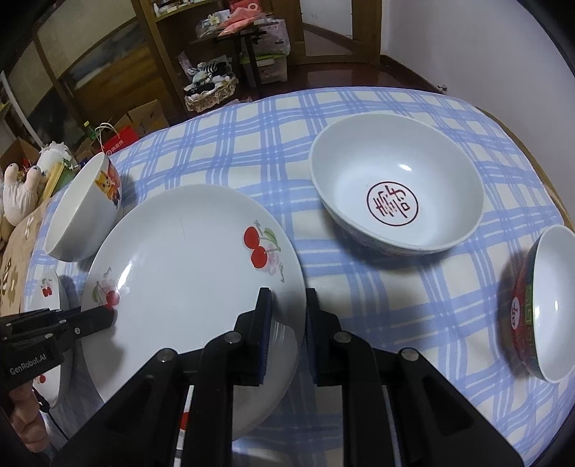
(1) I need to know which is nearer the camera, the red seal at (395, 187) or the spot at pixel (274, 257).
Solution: the spot at pixel (274, 257)
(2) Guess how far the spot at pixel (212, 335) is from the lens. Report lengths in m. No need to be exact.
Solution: 0.13 m
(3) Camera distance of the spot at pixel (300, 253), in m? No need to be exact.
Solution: 0.14 m
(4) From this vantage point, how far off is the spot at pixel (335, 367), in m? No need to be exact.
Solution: 0.07 m
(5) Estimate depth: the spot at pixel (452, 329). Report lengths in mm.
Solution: 102 mm
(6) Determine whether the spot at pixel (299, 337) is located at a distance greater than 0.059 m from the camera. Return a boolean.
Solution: true
